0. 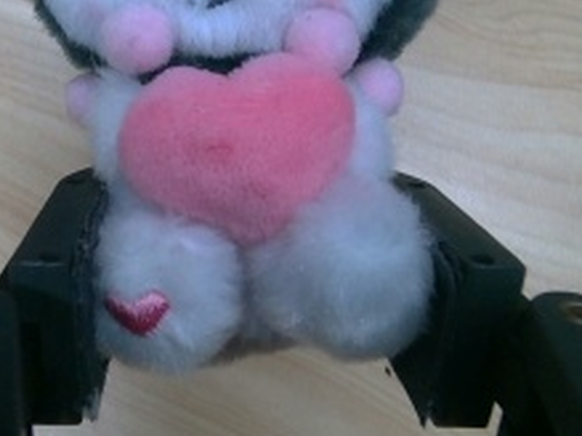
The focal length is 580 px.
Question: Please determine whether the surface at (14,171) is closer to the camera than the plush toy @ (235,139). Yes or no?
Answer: no

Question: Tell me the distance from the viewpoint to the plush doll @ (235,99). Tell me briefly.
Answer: 61mm.

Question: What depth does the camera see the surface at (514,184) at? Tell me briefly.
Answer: The depth is 202mm.

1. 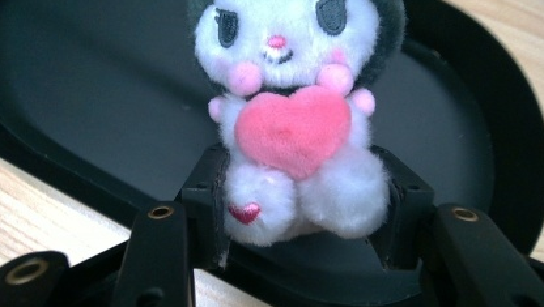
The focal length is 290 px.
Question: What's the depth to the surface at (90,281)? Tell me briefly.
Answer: I'd estimate 62mm.

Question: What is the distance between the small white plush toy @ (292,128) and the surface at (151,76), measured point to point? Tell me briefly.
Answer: Somewhere around 120mm.

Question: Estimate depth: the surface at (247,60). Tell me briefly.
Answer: Roughly 70mm from the viewpoint.

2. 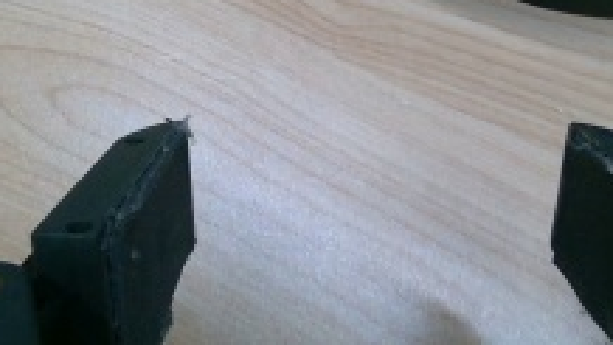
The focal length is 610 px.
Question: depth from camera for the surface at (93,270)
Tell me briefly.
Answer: It's 67mm away.

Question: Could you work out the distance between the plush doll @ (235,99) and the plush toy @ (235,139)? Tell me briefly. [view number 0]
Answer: Around 4mm.

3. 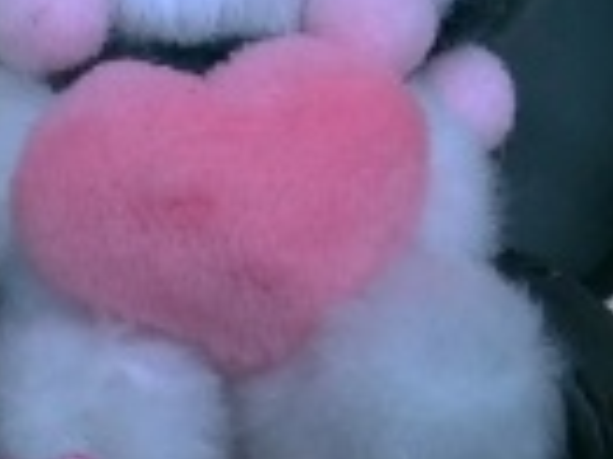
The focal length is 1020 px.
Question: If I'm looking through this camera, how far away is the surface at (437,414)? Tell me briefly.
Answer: 62mm, roughly.

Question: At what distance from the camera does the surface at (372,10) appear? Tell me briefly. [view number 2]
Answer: That's 164mm.

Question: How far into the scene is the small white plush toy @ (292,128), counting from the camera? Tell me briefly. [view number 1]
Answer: About 61mm.

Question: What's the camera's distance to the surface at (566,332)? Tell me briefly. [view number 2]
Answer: Looks like 121mm.

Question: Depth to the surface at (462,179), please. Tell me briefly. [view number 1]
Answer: Roughly 146mm.

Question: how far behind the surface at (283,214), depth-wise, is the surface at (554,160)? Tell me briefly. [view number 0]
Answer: 143mm farther.

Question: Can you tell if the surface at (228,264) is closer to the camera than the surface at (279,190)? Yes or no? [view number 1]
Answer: no

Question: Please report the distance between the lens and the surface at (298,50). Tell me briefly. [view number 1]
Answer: The surface at (298,50) sits about 68mm away.

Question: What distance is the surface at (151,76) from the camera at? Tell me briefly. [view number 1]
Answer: Roughly 152mm from the viewpoint.

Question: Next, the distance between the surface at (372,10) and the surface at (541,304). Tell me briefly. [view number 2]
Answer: It's about 87mm.

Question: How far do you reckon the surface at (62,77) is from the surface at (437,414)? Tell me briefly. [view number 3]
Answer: 34mm or so.

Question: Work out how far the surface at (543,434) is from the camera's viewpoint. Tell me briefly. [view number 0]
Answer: Close to 71mm.

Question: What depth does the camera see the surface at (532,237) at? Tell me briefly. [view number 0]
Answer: Maybe 200mm.

